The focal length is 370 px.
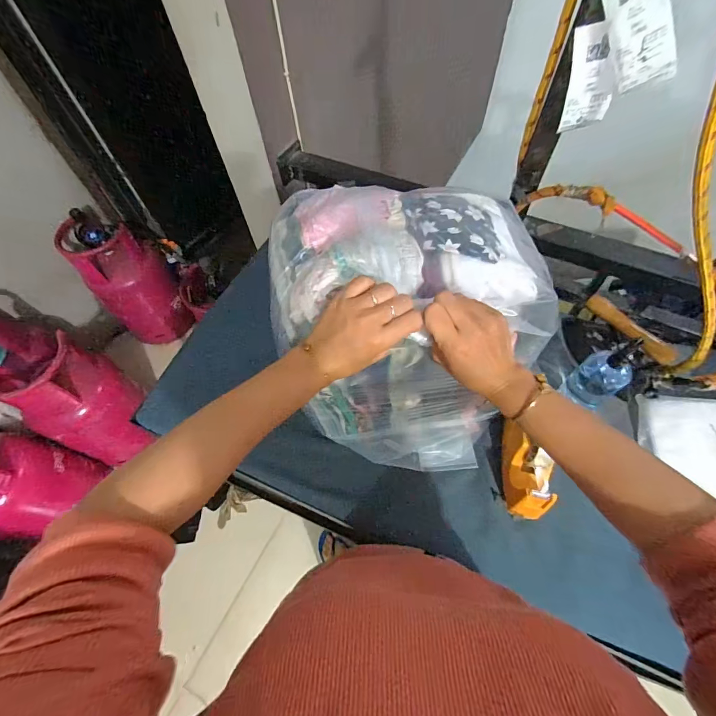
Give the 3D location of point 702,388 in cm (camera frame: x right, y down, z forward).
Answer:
(60.1, 5.3, 65.2)

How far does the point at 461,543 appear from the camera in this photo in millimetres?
664

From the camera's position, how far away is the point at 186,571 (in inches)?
52.27

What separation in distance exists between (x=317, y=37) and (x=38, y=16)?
2.951 ft

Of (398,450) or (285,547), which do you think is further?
(285,547)

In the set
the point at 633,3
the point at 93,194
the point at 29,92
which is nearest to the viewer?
the point at 633,3

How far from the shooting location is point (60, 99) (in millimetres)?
1296

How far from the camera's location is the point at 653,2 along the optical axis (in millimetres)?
406

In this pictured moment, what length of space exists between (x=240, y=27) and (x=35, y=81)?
1053 millimetres

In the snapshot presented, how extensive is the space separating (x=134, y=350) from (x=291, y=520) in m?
1.315

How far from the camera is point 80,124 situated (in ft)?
4.532

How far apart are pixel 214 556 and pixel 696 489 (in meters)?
1.464

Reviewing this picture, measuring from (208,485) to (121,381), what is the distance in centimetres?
125.0

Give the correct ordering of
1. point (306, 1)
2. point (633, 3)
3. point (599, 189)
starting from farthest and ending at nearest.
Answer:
1. point (306, 1)
2. point (599, 189)
3. point (633, 3)

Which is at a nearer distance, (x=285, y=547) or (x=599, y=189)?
(x=599, y=189)

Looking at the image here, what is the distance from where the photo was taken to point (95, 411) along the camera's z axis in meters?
1.256

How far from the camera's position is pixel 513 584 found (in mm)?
634

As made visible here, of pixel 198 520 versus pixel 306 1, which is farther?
pixel 198 520

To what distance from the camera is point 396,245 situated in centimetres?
39.9

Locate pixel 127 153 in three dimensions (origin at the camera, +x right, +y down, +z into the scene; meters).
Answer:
(-0.970, -0.865, 1.553)

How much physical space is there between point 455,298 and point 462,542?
1.652 feet

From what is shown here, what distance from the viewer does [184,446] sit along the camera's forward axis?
302 millimetres

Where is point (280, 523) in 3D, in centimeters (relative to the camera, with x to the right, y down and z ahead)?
(-29.5, 62.7, 141.5)
